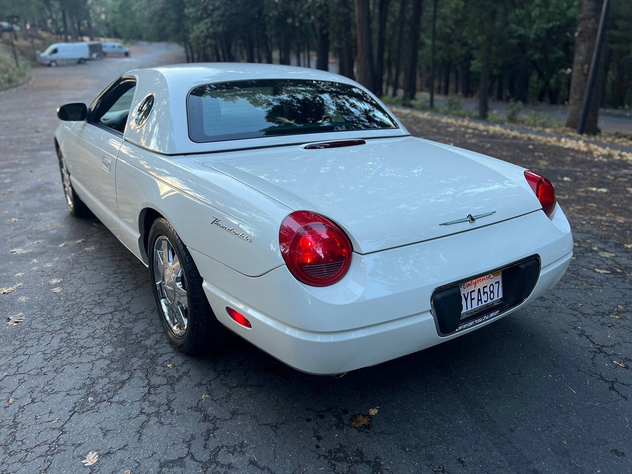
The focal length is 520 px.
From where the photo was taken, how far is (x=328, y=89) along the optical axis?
152 inches

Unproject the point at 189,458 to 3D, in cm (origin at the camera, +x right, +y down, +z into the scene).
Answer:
(-55, 96, 226)

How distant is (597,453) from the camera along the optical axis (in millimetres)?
2285

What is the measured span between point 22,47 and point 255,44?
23279 millimetres

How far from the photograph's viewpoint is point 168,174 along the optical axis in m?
2.88

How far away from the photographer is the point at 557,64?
4259cm

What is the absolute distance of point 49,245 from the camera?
16.0ft

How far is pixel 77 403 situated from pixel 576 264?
390 centimetres

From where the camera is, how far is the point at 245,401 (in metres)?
2.64

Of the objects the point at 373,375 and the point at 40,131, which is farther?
the point at 40,131

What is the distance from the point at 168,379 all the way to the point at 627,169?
845 cm

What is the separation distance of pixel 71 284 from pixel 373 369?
2500 mm

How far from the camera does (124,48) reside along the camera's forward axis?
2441 inches

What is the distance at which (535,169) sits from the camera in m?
8.57

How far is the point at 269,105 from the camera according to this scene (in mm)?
3469

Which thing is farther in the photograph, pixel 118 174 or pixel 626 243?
pixel 626 243

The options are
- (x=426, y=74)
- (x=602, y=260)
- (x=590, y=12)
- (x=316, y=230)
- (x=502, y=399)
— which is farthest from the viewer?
(x=426, y=74)

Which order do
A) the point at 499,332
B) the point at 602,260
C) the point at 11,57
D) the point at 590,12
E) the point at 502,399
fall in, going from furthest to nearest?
the point at 11,57 → the point at 590,12 → the point at 602,260 → the point at 499,332 → the point at 502,399

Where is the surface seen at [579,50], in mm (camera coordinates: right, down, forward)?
(6475, -4573, 12867)

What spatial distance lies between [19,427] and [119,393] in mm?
459

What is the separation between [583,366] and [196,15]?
141 feet

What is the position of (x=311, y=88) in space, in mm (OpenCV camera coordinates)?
(-34, -1074, 3783)
